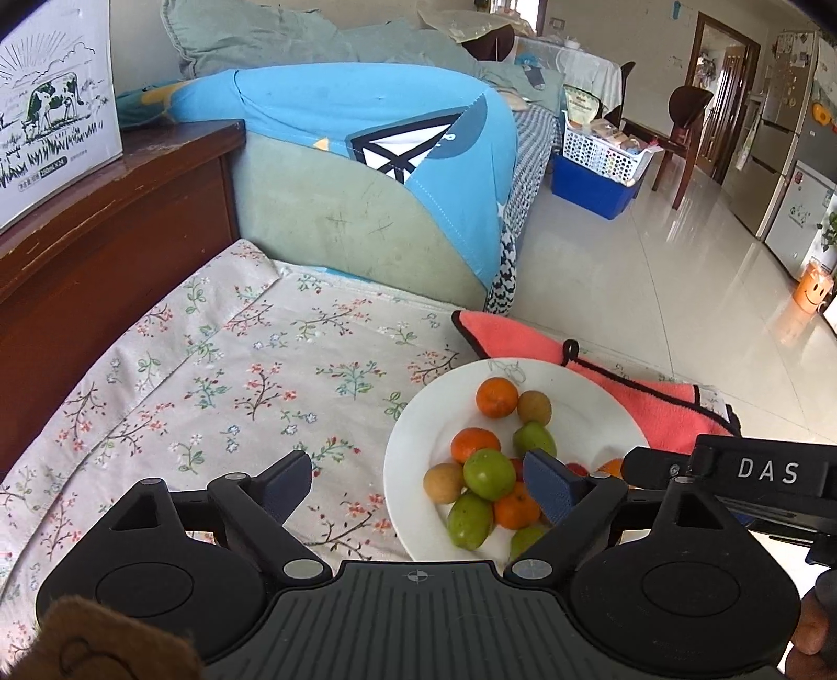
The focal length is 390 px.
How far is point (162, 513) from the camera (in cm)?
6.9
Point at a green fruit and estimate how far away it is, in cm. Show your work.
Position in the image: (489, 473)
Edges: (475, 493), (504, 455)
Apparent size = √((504 - 475)² + (493 - 455)²) = 48 px
Actual size ≈ 2.8 cm
Depth = focal length × actual size / apparent size = 390 × 2.8 / 48 = 22.8 cm
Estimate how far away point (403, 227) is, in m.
0.378
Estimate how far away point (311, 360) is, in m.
0.336
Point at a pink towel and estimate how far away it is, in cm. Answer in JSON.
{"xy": [669, 414], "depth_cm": 26.6}
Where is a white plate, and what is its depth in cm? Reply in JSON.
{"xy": [591, 428], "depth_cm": 28.5}
